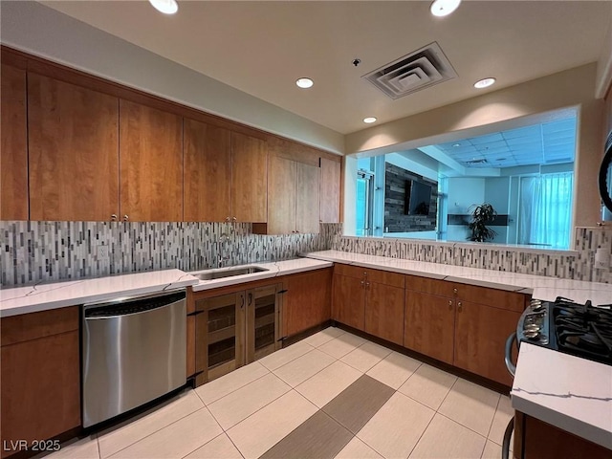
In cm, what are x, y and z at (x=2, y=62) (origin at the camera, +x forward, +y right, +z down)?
(151, -178, -98)

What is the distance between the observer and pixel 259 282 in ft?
8.53

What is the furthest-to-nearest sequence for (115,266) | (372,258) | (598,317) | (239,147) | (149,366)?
(372,258), (239,147), (115,266), (149,366), (598,317)

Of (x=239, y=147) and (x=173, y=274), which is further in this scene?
(x=239, y=147)

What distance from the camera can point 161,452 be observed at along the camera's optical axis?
5.11ft

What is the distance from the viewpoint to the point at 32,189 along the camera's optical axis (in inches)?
64.2

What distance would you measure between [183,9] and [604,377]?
103 inches

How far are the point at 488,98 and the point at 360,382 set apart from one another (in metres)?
2.92

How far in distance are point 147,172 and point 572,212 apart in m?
3.52

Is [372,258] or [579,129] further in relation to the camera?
[372,258]

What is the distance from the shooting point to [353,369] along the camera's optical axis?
247cm

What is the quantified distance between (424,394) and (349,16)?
111 inches

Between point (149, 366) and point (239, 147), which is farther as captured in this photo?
point (239, 147)

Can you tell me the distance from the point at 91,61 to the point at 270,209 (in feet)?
6.12

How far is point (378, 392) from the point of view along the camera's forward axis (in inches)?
84.6

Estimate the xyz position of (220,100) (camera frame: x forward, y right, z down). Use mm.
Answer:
(2467, -816, -1226)

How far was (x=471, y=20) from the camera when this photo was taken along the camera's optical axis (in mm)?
1616

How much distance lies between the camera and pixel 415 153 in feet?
18.5

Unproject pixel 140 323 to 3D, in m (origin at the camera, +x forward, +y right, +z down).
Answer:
(1.81, -1.16, 0.66)

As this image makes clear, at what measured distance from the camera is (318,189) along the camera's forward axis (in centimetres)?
357

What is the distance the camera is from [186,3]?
5.09 ft

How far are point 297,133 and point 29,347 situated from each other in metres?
2.95

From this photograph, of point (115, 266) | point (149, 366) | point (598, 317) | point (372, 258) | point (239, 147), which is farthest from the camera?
point (372, 258)
